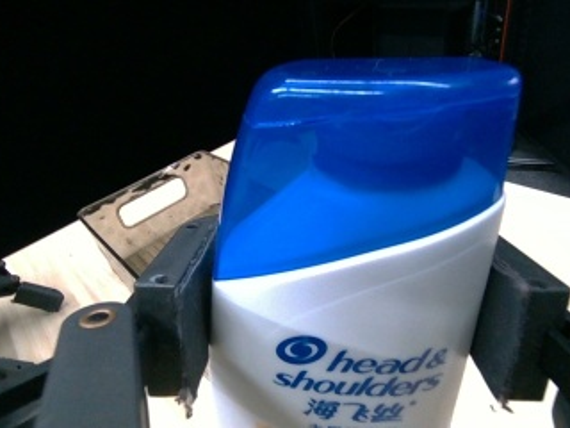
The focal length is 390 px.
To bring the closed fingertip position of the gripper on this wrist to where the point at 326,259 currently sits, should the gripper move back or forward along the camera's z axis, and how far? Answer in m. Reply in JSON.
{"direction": "back", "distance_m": 0.045}

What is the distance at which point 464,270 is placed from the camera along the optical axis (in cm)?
6.9

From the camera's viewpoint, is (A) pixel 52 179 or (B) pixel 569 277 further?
(A) pixel 52 179

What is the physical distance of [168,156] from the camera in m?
1.140

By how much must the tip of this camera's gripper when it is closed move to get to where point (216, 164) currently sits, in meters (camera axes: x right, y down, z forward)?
(-0.093, -0.065, 0.353)

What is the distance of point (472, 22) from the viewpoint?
1553mm

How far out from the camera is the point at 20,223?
3.106 ft

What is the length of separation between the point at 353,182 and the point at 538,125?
1774 millimetres

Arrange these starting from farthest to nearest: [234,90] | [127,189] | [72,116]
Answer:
[234,90] → [72,116] → [127,189]

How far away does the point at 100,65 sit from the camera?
94.9 centimetres

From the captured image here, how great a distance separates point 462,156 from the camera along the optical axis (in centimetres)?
6.1

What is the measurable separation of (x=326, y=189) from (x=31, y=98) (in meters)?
1.034

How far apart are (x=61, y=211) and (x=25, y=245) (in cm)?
11.6

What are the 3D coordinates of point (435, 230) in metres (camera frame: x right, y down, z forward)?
(0.026, 0.003, 0.065)

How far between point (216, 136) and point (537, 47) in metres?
1.262

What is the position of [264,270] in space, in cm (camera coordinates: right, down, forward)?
(-0.4, 1.0, 7.1)

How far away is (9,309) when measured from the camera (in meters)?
0.411

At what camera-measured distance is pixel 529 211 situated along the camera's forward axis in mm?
393

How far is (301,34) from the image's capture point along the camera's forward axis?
4.309ft

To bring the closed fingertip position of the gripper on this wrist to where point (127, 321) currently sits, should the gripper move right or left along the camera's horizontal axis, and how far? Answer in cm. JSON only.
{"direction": "left", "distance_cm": 3.7}

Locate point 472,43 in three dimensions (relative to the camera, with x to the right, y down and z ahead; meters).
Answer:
(0.782, -0.708, 1.583)

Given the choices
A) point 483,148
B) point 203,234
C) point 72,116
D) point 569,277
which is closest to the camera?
point 483,148

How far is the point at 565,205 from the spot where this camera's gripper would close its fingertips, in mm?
395

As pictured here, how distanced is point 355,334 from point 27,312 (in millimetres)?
442

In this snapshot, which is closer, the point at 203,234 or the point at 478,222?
the point at 478,222

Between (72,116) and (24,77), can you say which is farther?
(72,116)

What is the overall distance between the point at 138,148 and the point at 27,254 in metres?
0.637
